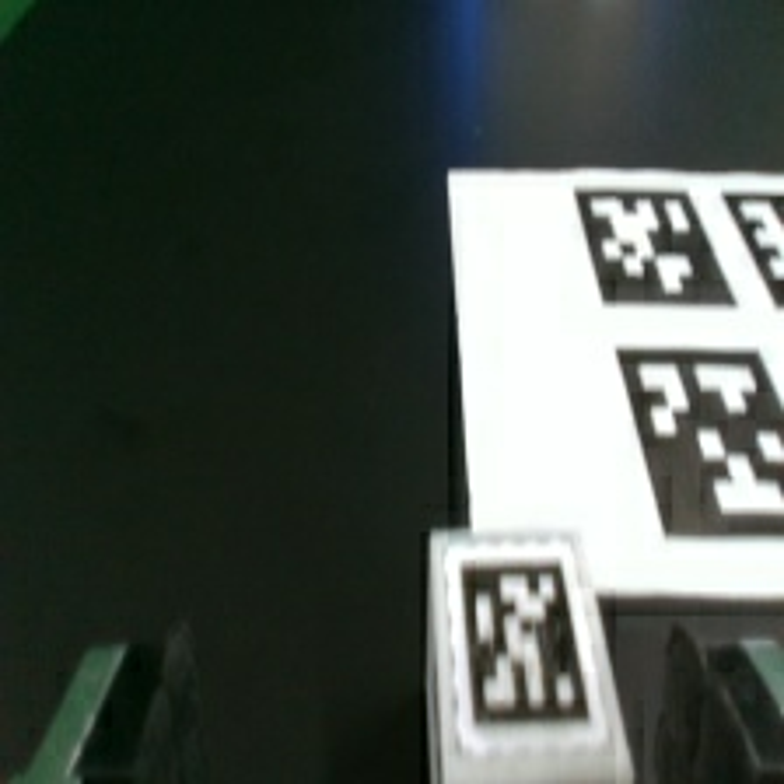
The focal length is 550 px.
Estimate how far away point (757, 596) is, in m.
0.141
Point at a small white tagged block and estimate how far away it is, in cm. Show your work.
Pixel: (519, 691)
Edge pixels: (428, 658), (607, 658)
Span in the image = 607 - 428 = 179 px
Real span: about 3.1 cm
Depth = focal length * real span / span in the image = 550 * 3.1 / 179 = 9.5 cm
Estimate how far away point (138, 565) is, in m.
0.147
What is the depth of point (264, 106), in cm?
27.5
